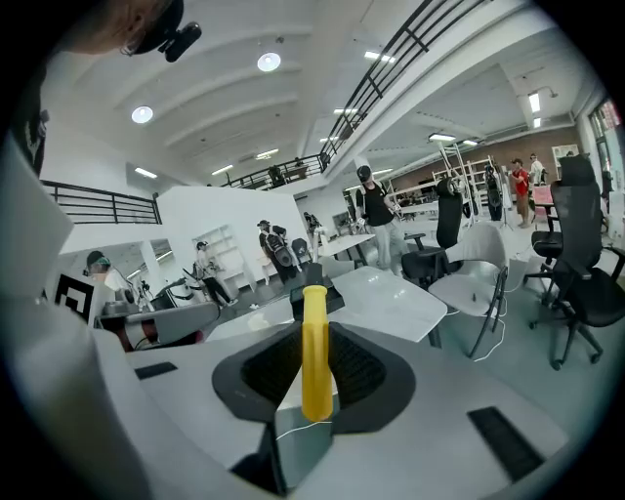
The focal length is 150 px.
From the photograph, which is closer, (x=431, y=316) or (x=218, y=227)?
(x=431, y=316)

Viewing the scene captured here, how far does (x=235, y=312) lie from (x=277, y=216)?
9.032 feet

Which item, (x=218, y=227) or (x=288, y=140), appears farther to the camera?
(x=288, y=140)

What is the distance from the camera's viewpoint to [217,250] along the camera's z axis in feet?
12.407

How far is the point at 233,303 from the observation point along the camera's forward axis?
337.5cm

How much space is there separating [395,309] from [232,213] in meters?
4.371

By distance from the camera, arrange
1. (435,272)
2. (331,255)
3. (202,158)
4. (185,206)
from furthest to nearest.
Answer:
(202,158) > (185,206) > (331,255) > (435,272)

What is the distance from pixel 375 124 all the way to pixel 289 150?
716.9cm

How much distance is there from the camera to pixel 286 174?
5848 millimetres

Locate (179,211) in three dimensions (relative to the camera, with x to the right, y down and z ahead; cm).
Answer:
(-390.9, -113.1, 331.2)

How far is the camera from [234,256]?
3937 millimetres

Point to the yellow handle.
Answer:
(314, 353)

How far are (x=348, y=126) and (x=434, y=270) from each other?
473.1cm

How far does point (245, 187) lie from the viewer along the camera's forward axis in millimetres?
5508

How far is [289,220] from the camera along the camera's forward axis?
427.1 centimetres

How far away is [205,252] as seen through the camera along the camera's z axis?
360.5cm

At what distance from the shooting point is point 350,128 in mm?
3676

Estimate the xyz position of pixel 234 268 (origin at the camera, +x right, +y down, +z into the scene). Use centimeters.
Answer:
(-225.2, 49.8, 386.7)
